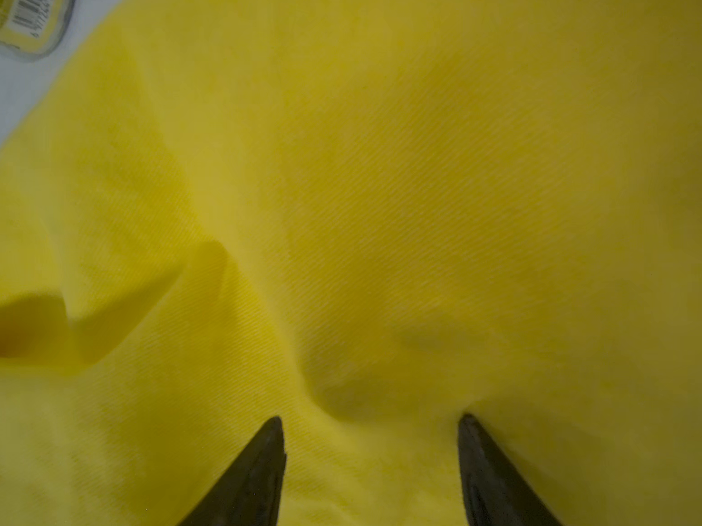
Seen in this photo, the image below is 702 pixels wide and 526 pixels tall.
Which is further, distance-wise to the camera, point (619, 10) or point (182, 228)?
point (182, 228)

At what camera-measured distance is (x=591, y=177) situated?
0.229 ft

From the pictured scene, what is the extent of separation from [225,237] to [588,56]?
0.369 feet

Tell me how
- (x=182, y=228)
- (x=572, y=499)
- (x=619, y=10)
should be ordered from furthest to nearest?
(x=182, y=228), (x=572, y=499), (x=619, y=10)

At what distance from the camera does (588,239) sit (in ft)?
0.238

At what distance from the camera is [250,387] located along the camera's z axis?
0.119m

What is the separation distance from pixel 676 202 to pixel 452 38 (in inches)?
2.52

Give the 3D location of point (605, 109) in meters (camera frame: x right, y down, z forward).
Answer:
(0.060, -0.034, 0.067)

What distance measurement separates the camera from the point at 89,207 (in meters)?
0.115

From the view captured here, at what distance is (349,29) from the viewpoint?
0.078 m

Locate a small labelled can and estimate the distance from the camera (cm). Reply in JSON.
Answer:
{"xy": [18, 16], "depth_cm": 12.3}

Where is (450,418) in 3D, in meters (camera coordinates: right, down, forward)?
(0.031, 0.045, 0.093)

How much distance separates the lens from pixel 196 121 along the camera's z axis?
100mm

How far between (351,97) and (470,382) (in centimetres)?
8.4

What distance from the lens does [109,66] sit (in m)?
0.108

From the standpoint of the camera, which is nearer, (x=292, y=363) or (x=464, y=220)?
(x=464, y=220)

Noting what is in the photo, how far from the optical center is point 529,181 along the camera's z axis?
7.3cm
